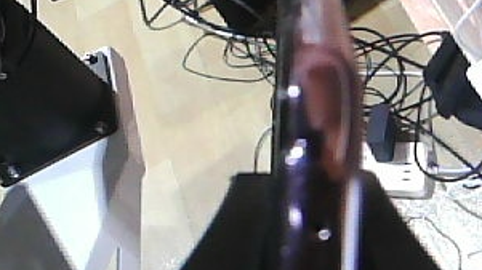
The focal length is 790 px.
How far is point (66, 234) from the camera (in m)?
0.503
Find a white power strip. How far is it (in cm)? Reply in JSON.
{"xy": [401, 178], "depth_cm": 126.7}
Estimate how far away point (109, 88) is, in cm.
57.3
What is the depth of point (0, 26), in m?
0.465
